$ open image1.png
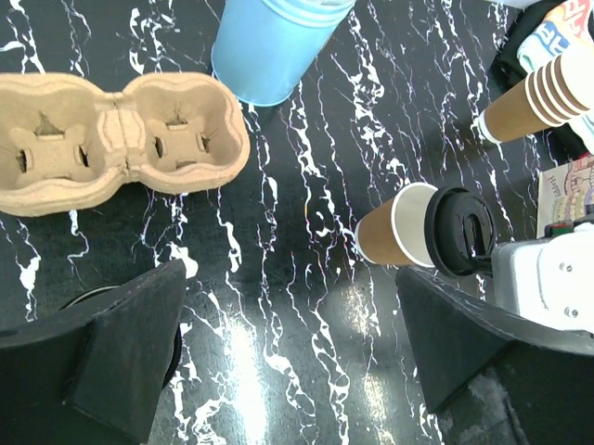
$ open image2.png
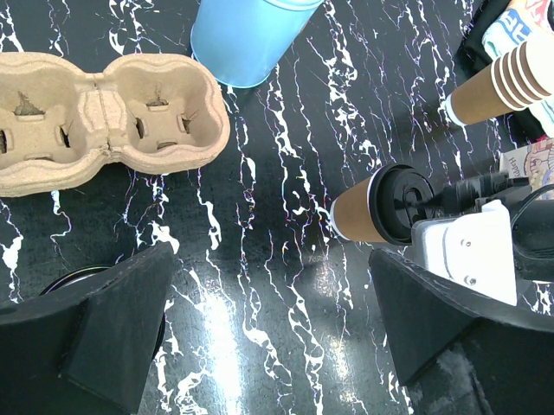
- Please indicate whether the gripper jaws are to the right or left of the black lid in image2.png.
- left
